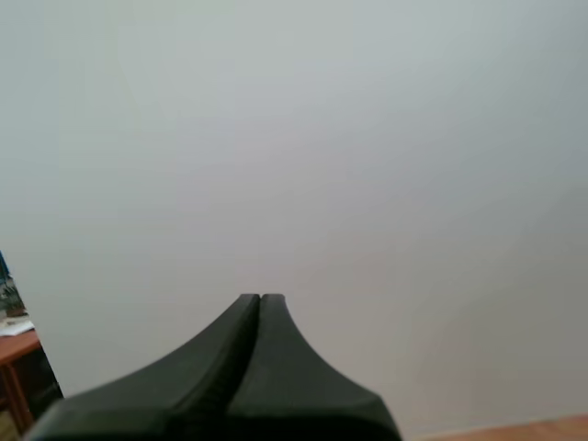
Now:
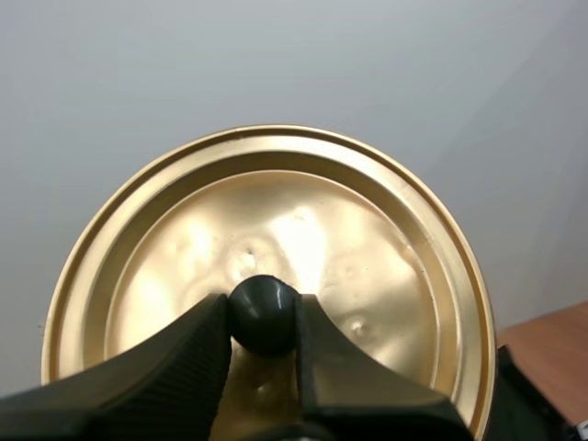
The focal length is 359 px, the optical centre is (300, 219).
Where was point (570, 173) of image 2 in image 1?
out of view
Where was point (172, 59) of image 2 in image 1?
[311, 52]
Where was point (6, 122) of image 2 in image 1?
[181, 123]
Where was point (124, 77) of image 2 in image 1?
[270, 74]
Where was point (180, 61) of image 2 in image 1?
[318, 53]
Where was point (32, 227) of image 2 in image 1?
[192, 215]
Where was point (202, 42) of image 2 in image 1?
[338, 33]
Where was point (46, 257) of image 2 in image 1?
[201, 244]
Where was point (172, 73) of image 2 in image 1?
[311, 66]
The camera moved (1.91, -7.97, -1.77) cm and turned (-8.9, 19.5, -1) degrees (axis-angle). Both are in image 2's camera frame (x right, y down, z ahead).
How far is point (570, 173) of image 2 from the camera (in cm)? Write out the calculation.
Match in image 1: out of view, so can't triangulate
Depth by eye ~ 56.1 cm
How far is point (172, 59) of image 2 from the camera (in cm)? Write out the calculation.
Match in image 1: (311, 52)
Lens distortion: small
Without the rotation = (311, 52) rotated by (8.9, -19.5, 1) degrees = (184, -34)
Parallax in y = -34 - 59 = -93 px
Pixels from centre = -34 - 219 = -253 px
Depth = (focal length * move down - pixels from centre * move ahead) / parallax = (359 * (-7.97) - (-253) * (-1.77)) / (-93) = (-2861.23 - 447.81) / (-93) = -3309.04 / (-93) = 35.6 cm
